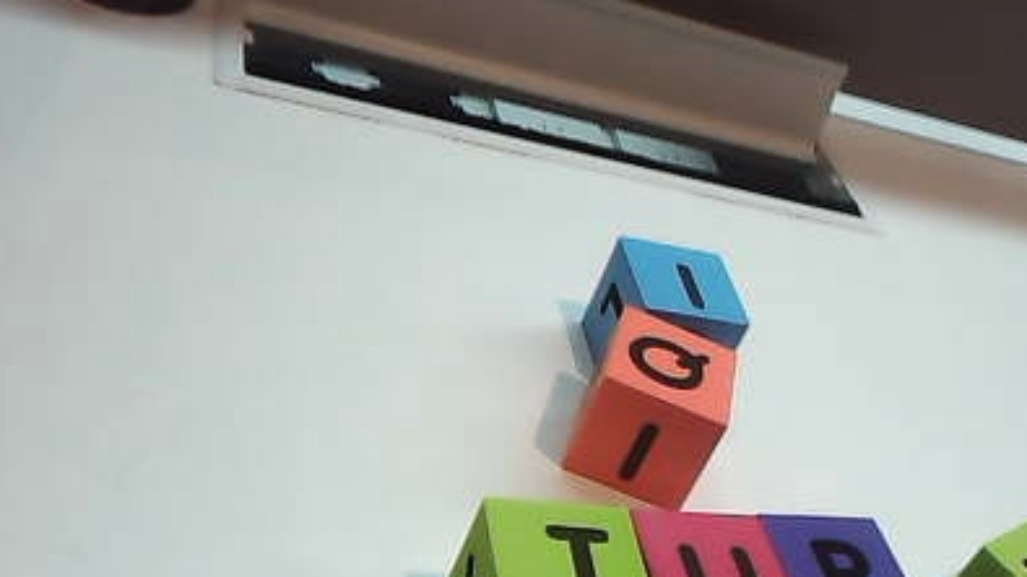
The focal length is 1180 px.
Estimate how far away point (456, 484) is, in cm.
43.6
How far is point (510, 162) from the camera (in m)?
0.629
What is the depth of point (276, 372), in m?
0.443
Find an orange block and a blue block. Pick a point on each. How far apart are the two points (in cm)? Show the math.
Orange block: pixel (656, 414), depth ≈ 44.4 cm
Blue block: pixel (685, 284), depth ≈ 50.4 cm
Difference in the image plane ≈ 5.7 cm
Depth difference = 50.4 - 44.4 = 6.0 cm
Total distance = √(difference in the image plane² + depth difference²) = √(5.7² + 6.0²) = 8.3 cm
